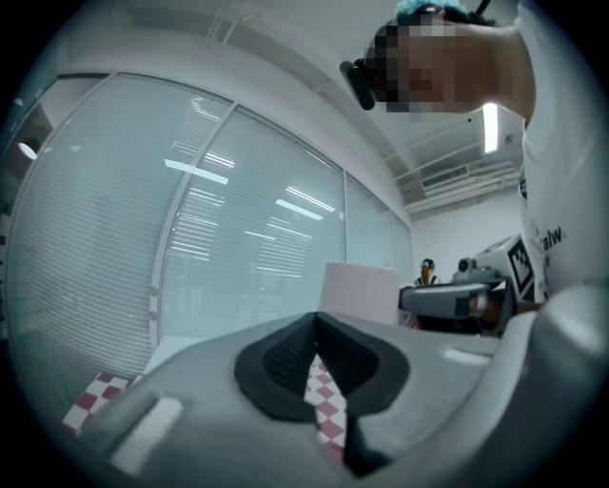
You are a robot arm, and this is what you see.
In this photo, does the spot at pixel (314, 214) lie less than 49 cm from the point the shot was taken from? Yes or no? no
Would you say the spot at pixel (199, 261) lies more than 100 cm from where the camera is? Yes or no? no
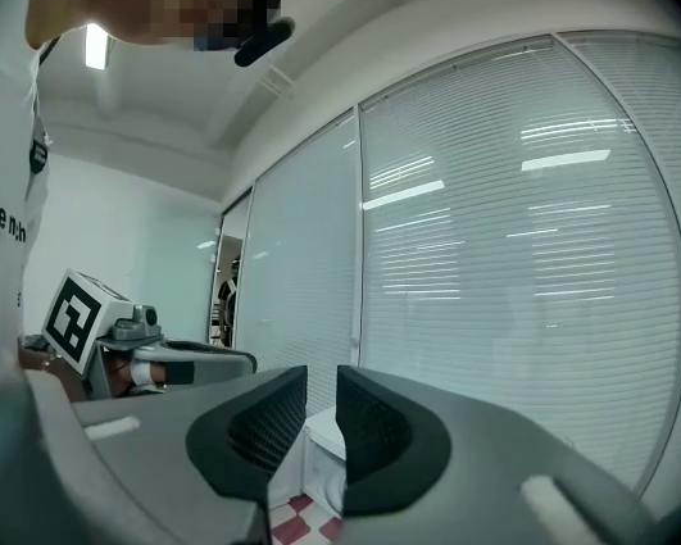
In this photo, does the spot at pixel (291, 345) lie less than 150 cm from the point the shot was taken from? Yes or no? yes
Would you say the spot at pixel (289, 264) lies more than 56 cm from where the camera is? Yes or no? yes
